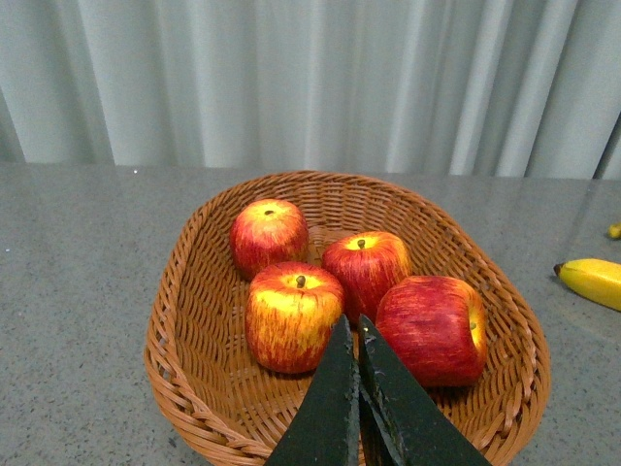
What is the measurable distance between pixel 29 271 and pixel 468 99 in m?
0.62

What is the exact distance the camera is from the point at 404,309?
0.23 m

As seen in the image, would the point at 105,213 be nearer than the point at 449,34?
Yes

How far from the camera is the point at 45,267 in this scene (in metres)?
0.39

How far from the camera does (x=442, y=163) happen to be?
26.16 inches

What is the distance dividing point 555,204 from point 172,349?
57.2cm

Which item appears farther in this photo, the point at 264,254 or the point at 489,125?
the point at 489,125

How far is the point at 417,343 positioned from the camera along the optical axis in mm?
220

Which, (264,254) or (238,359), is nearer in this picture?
(238,359)

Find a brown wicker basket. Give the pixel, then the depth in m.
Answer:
[185,292], 0.277 m

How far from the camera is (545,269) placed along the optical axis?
1.362 feet

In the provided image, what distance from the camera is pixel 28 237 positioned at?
0.45 metres

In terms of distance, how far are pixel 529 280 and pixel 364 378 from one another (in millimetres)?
384

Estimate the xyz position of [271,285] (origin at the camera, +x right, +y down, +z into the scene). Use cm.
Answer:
(-2.5, 3.0, 25.1)

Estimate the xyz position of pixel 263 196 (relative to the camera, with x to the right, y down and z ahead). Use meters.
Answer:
(-0.051, -0.046, 0.424)

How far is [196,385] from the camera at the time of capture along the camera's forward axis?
0.20 m

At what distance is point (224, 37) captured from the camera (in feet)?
1.85

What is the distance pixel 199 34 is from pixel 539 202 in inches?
21.81
